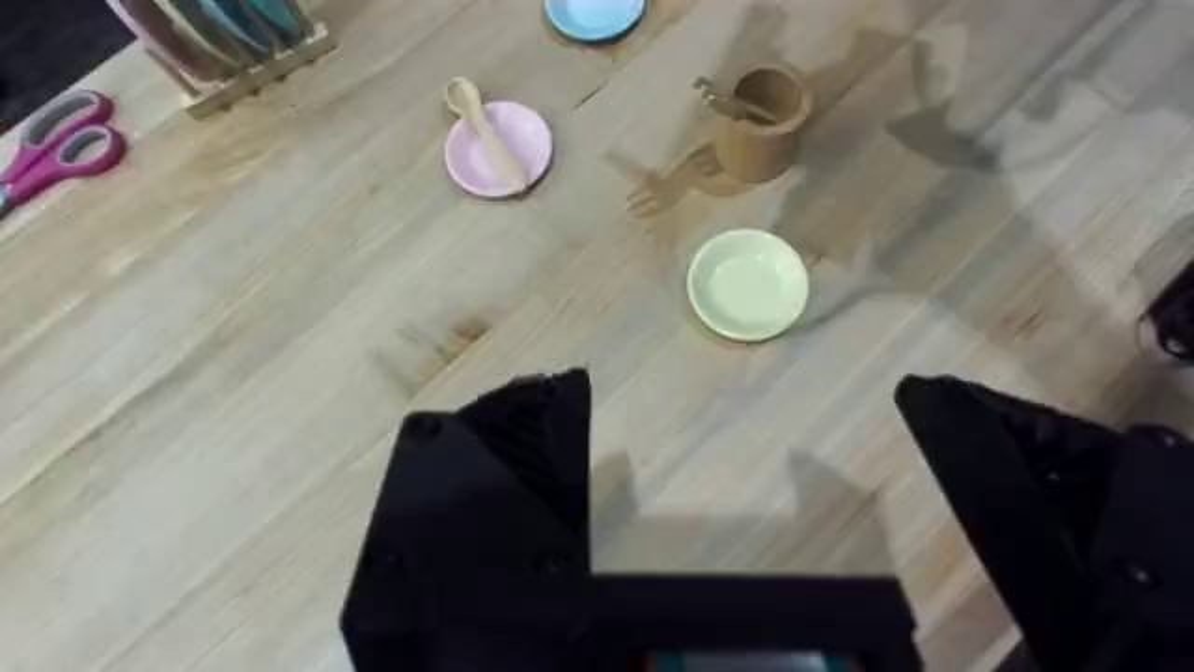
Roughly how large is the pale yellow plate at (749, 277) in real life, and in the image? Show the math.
Physical size ~ 7.7 cm
Opposite edges: (706, 243), (787, 325)
Size in the image = sqrt((787 - 706)**2 + (325 - 243)**2) = 115 px
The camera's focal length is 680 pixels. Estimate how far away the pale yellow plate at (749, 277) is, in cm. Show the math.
Distance = focal length * physical size / size in the image = 680 * 7.7 / 115 = 45.5 cm
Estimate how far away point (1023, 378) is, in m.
0.432
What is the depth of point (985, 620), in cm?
39.3
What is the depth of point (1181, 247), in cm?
45.0
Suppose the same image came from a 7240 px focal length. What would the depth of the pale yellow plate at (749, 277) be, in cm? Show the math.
Distance = focal length * physical size / size in the image = 7240 * 7.7 / 115 = 484.8 cm
